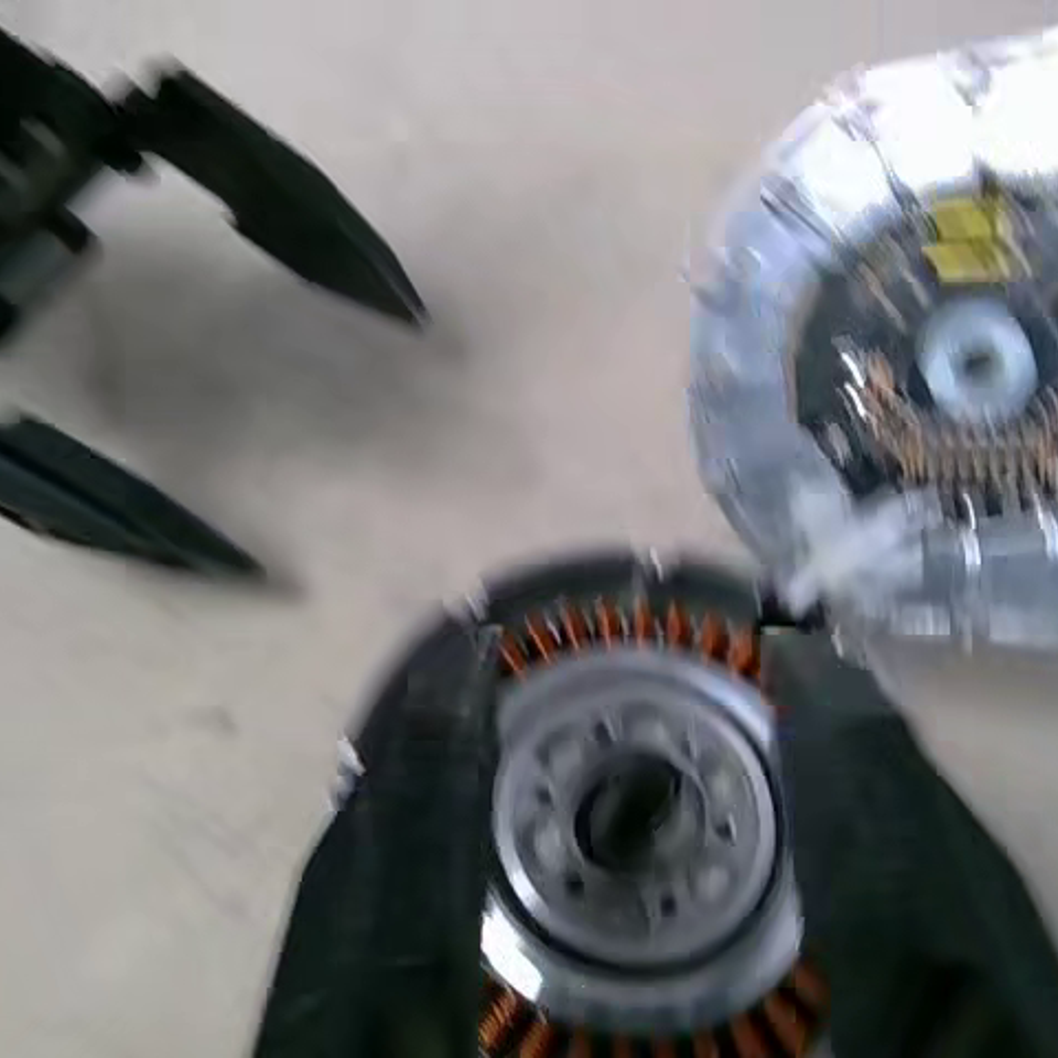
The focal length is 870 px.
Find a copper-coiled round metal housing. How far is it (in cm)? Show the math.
Pixel: (973, 303)
Opposite edges: (973, 47), (973, 640)
Span in pixels = 640 - 47 = 593 px
True span ≈ 9.1 cm
Distance = focal length * true span / span in pixels = 870 * 9.1 / 593 = 13.4 cm
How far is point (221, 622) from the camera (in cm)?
17.1
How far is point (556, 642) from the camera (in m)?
0.14
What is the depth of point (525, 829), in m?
0.13
